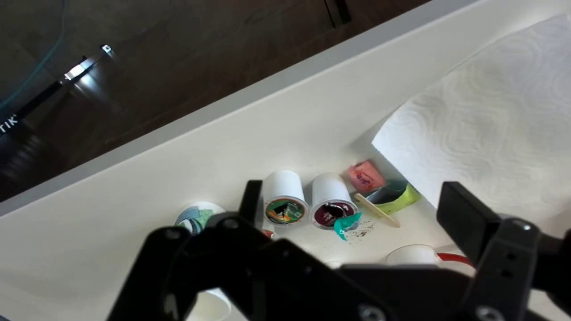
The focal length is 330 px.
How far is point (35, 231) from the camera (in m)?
0.417
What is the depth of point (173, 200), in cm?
38.2
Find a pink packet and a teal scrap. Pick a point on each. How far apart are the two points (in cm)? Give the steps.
Pink packet: pixel (366, 175), depth: about 35.2 cm
Teal scrap: pixel (347, 225), depth: about 34.1 cm
Offset across the image: about 5.6 cm
Depth offset = 35.2 - 34.1 = 1.1 cm
Total distance = sqrt(offset across the image^2 + depth offset^2) = sqrt(5.6^2 + 1.1^2) = 5.7 cm
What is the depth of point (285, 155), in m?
0.341
